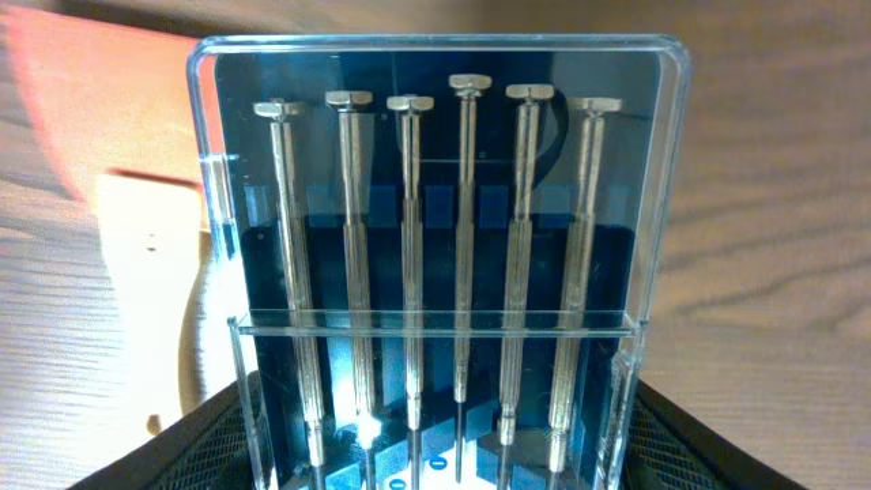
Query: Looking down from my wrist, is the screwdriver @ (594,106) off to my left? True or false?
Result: False.
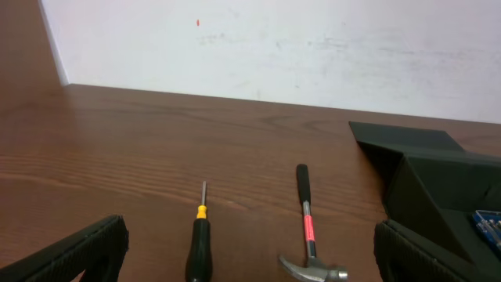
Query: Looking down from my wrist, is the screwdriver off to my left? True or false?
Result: True.
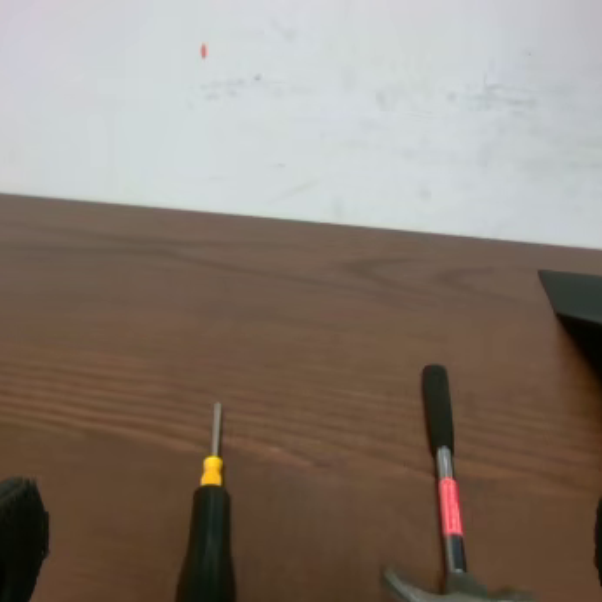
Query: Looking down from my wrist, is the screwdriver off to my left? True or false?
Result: True.
